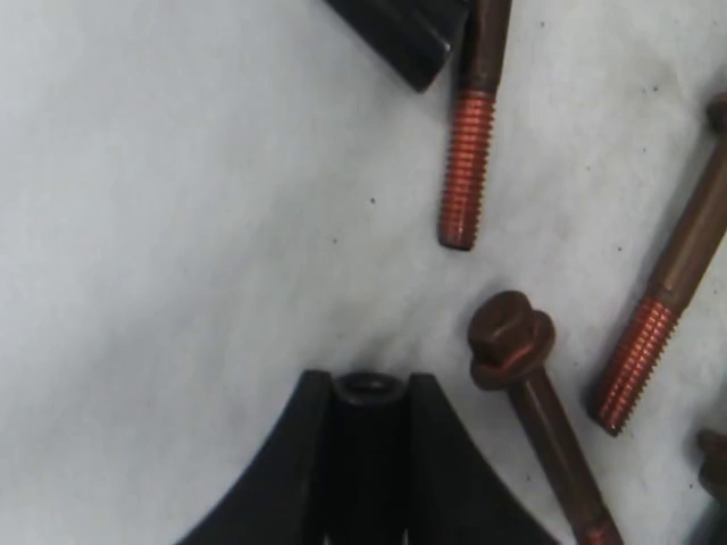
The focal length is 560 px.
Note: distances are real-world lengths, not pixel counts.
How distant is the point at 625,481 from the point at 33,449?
13.8 centimetres

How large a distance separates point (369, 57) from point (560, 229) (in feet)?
0.191

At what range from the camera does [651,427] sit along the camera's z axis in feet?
0.474

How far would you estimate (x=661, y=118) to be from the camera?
0.130 meters

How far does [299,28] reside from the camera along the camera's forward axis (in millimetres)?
111

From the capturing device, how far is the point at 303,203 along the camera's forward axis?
117mm

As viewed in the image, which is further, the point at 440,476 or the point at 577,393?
the point at 577,393

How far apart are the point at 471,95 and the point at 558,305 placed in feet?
0.178

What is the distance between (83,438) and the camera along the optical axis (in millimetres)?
115

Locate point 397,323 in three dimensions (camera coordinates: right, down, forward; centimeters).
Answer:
(0.7, 1.7, 12.6)

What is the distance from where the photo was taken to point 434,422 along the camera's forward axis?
0.317ft

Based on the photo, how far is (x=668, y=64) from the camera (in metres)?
0.128

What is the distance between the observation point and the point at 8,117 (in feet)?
0.340

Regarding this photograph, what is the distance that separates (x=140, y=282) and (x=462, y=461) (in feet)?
0.230

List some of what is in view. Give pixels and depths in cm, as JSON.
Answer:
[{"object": "black sleeve", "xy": [366, 392], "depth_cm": 10.7}]

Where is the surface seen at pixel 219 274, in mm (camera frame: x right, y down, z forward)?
(-30, 5, 116)
